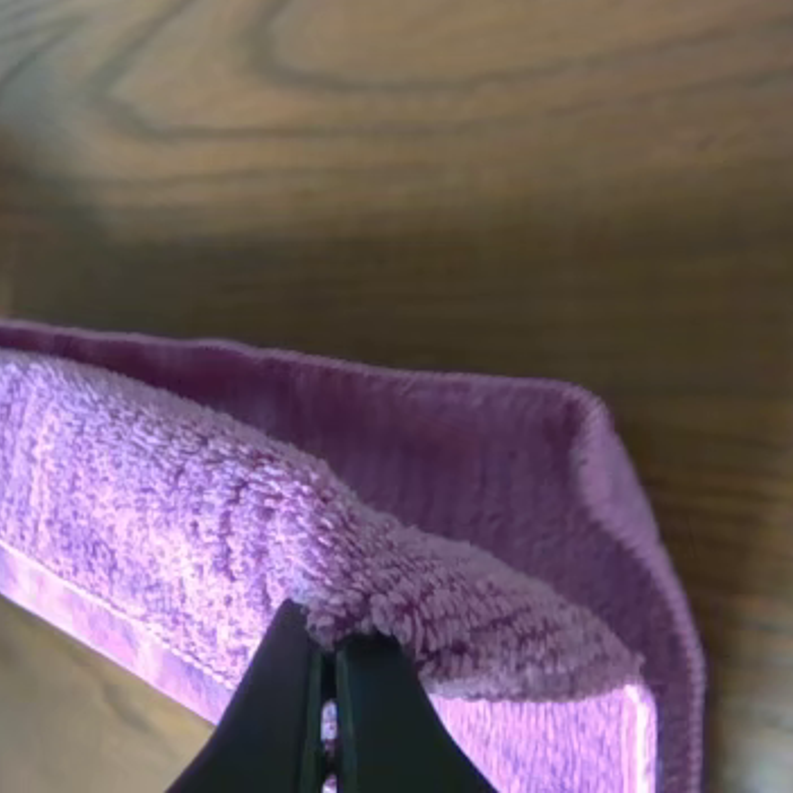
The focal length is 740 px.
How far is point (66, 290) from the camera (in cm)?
31.3
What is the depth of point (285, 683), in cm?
6.9
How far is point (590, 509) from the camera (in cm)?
16.4
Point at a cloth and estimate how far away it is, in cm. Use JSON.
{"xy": [168, 484], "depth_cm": 14.1}
